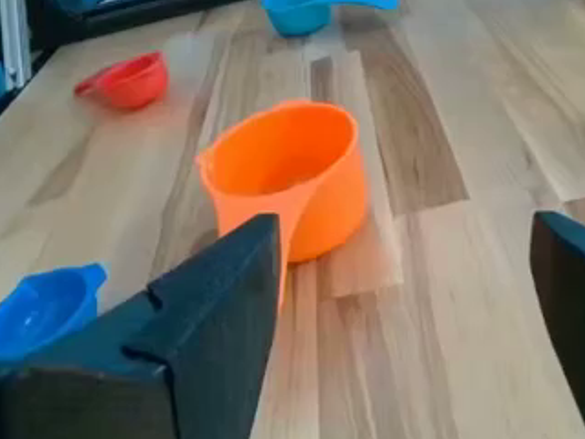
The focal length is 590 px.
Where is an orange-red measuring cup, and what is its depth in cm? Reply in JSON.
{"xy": [282, 161], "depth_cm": 34.0}
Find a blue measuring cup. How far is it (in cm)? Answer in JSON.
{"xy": [298, 6], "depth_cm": 55.9}
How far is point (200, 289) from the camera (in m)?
0.073
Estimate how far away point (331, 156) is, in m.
0.330
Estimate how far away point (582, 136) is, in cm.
35.0
